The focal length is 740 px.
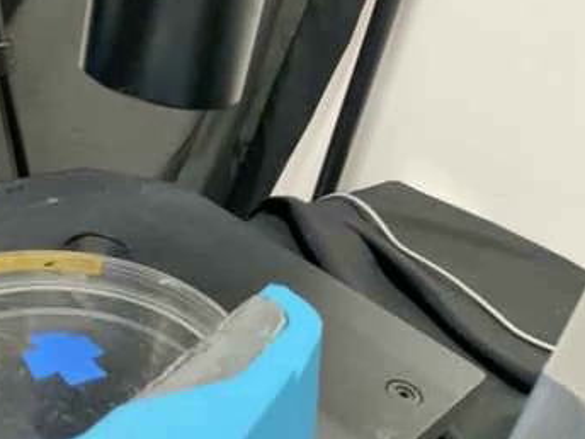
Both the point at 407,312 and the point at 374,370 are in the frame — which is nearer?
the point at 374,370

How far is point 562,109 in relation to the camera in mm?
870

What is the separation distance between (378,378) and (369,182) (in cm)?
78.7

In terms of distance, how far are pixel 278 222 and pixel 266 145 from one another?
0.729 feet

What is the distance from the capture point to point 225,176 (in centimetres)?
103.0

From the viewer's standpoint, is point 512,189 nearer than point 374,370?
No

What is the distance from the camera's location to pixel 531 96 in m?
0.885

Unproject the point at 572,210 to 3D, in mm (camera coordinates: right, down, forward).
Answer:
(331, -11, 886)

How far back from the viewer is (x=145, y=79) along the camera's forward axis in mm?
188

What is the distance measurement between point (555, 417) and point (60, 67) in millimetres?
939

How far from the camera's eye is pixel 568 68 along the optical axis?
85.8 centimetres

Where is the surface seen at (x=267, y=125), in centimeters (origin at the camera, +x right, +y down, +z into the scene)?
(-3.3, -12.8, 100.1)

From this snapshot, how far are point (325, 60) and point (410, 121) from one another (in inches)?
5.39

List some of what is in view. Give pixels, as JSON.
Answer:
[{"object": "blue cross", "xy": [63, 358]}]

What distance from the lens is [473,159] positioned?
938 mm

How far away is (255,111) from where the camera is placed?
1.003 metres

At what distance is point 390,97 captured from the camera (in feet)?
3.229
